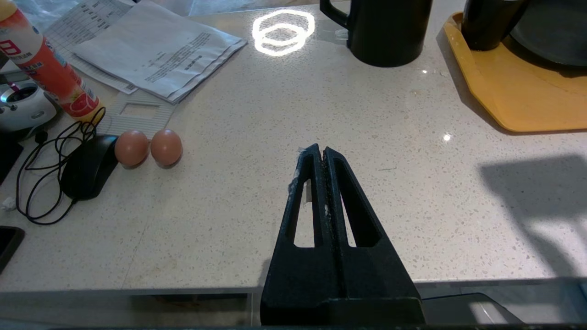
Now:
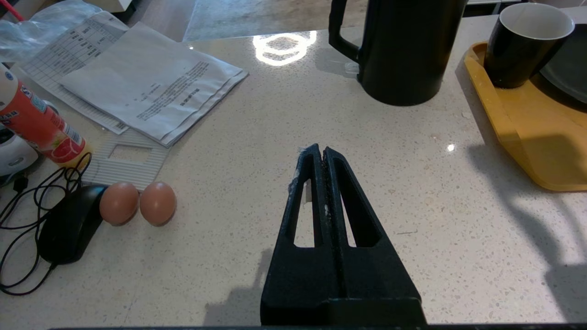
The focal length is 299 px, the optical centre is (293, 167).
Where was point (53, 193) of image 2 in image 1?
[71, 143]
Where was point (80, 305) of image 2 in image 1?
[99, 232]
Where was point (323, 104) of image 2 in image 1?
[315, 66]
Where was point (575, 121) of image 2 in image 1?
[540, 77]
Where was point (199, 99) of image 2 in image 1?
[202, 64]
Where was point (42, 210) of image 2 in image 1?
[62, 156]
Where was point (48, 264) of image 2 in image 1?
[70, 199]
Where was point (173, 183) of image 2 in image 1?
[180, 133]
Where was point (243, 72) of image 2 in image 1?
[242, 41]
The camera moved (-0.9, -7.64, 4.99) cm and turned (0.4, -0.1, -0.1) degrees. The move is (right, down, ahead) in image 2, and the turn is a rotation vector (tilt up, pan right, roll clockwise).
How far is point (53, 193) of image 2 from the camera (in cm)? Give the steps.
In image 1: (71, 143)
Lens distortion: small
With the camera's turn undone = (71, 143) rotated by (-0.4, 0.1, 0.1) degrees = (72, 145)
Disparity in y = 145 - 193 = -48 px
Pixels from centre = 145 - 167 = -22 px
Depth = (focal length * move down - pixels from centre * move ahead) / disparity = (299 * (-7.64) - (-22) * 4.99) / (-48) = (-2284.36 - (-109.78)) / (-48) = -2174.58 / (-48) = 45.3 cm
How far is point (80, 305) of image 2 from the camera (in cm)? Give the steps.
In image 1: (99, 232)
Lens distortion: small
With the camera's turn undone = (99, 232) rotated by (-0.4, 0.1, 0.1) degrees = (99, 234)
Disparity in y = 234 - 305 = -71 px
Pixels from centre = 234 - 167 = 67 px
Depth = (focal length * move down - pixels from centre * move ahead) / disparity = (299 * (-7.64) - 67 * 4.99) / (-71) = (-2284.36 - 334.33) / (-71) = -2618.69 / (-71) = 36.9 cm
